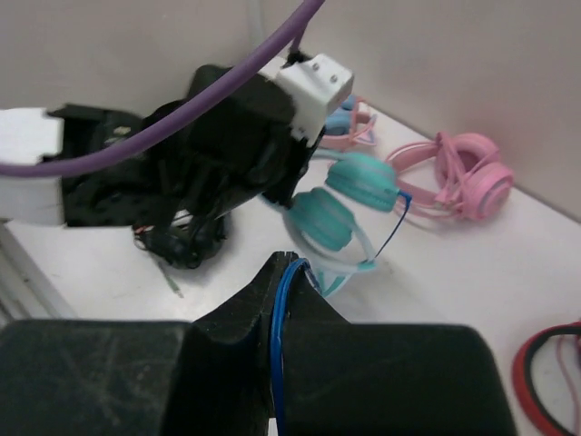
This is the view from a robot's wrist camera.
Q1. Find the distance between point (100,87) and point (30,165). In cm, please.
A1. roughly 56.9 cm

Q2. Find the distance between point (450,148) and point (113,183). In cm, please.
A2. roughly 55.9 cm

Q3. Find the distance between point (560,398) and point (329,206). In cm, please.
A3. roughly 41.9 cm

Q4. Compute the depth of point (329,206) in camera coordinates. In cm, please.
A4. Somewhere near 41.2 cm.

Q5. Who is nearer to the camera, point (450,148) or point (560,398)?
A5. Point (560,398).

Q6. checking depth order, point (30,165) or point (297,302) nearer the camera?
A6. It's point (297,302).

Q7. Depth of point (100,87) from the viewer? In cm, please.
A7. 66.9 cm.

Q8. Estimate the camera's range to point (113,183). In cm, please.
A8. That's 22.3 cm.

